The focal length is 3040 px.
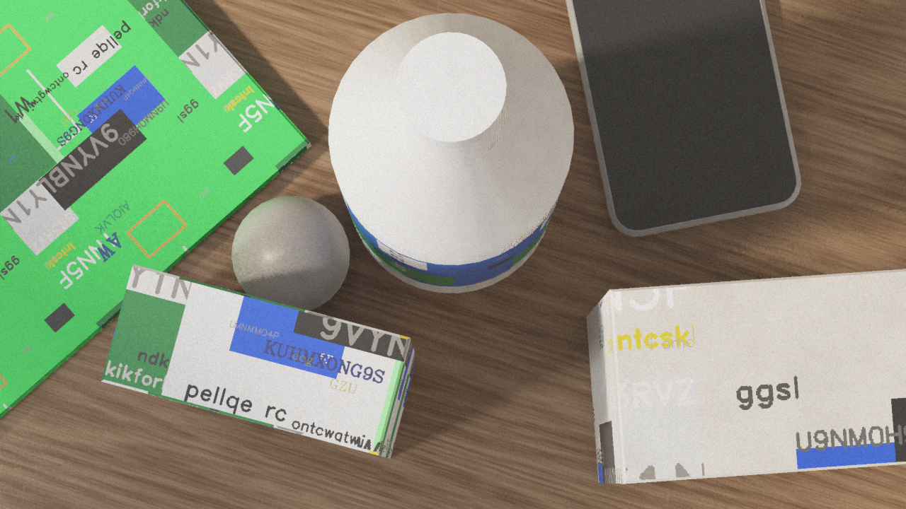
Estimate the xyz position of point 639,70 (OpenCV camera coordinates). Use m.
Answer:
(0.069, -0.068, 1.119)

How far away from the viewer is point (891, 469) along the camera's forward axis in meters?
1.116

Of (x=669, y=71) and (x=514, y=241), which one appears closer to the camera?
(x=514, y=241)

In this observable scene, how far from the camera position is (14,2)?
1116mm

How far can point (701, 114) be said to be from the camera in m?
1.117

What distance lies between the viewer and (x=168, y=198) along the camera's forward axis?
3.644ft

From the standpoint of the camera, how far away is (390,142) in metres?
0.894

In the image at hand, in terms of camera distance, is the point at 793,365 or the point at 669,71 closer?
the point at 793,365

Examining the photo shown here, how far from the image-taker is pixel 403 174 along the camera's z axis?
2.949 ft

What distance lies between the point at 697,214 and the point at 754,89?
0.051m

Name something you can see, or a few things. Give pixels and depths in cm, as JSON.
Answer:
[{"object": "box", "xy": [260, 361], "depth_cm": 94.2}]

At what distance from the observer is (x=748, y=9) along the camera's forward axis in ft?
3.675

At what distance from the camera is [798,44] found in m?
1.128

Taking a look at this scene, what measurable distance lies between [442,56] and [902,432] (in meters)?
0.221

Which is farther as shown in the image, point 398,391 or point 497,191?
point 398,391

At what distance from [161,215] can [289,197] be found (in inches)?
1.99

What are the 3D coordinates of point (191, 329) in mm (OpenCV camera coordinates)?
(-81, 23, 943)

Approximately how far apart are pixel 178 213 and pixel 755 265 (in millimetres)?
214
